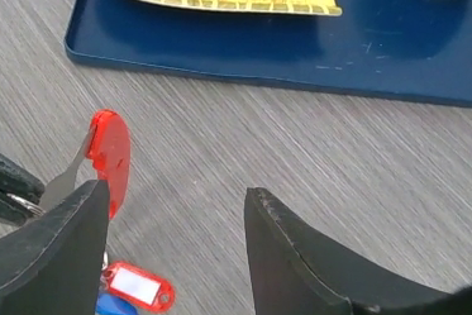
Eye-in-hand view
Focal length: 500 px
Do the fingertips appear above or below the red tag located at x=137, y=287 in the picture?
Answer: above
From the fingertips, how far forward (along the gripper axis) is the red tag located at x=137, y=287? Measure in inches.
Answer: 1.7 in
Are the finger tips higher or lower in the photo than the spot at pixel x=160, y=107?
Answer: lower
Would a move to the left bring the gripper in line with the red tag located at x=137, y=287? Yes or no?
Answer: yes
